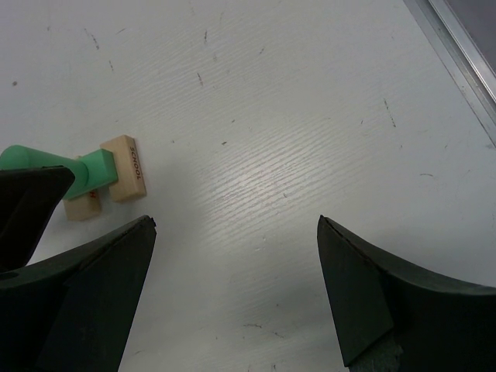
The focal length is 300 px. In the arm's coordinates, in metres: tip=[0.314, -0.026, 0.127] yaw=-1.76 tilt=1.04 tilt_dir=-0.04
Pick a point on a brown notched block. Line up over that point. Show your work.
Brown notched block: pixel (129, 187)
Where the gripper would land: (274, 228)
Error right in the picture ≈ -0.132 m
Error up in the picture ≈ 0.037 m
Picture right, in the arm's axes = (cos(yaw), sin(yaw)) = (cos(-1.76), sin(-1.76)) = (-0.188, -0.982)
Picture up, in the arm's axes = (-sin(yaw), cos(yaw)) = (0.982, -0.188)
Move = error right × picture right + error up × picture up = -0.132 × (-0.188, -0.982) + 0.037 × (0.982, -0.188) = (0.061, 0.123) m
New position = tip + move = (0.314, -0.026) + (0.061, 0.123) = (0.375, 0.097) m
Length of the move = √(0.061² + 0.123²) = 0.137 m
Lined up already (within 0.02 m)? 0.137 ≥ 0.02, so no
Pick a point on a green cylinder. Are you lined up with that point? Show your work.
Green cylinder: pixel (16, 156)
Where the gripper would land: (274, 228)
Error right in the picture ≈ -0.173 m
Error up in the picture ≈ 0.049 m
Picture right, in the arm's axes = (cos(yaw), sin(yaw)) = (cos(-1.76), sin(-1.76)) = (-0.188, -0.982)
Picture up, in the arm's axes = (-sin(yaw), cos(yaw)) = (0.982, -0.188)
Move = error right × picture right + error up × picture up = -0.173 × (-0.188, -0.982) + 0.049 × (0.982, -0.188) = (0.081, 0.161) m
New position = tip + move = (0.314, -0.026) + (0.081, 0.161) = (0.395, 0.135) m
Length of the move = √(0.081² + 0.161²) = 0.180 m
Lined up (within 0.02 m)? 0.180 ≥ 0.02, so no
